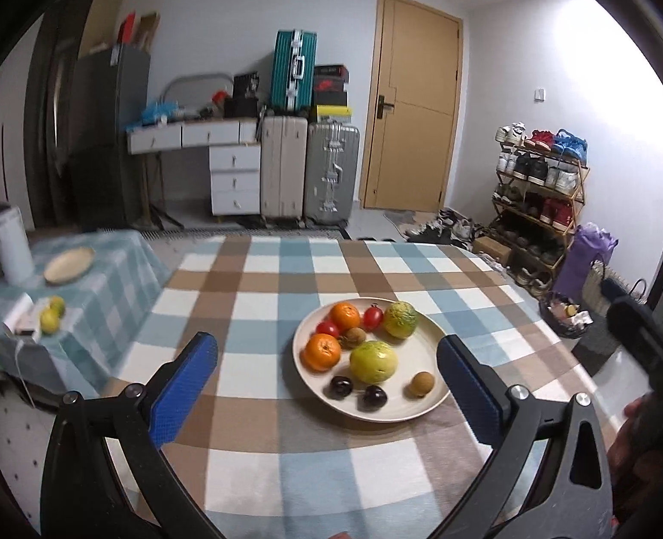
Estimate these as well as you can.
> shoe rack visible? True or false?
true
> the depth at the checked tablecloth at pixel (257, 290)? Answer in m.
about 0.42 m
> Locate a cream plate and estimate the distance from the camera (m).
(424, 354), 0.32 m
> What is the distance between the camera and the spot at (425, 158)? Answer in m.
about 2.39 m
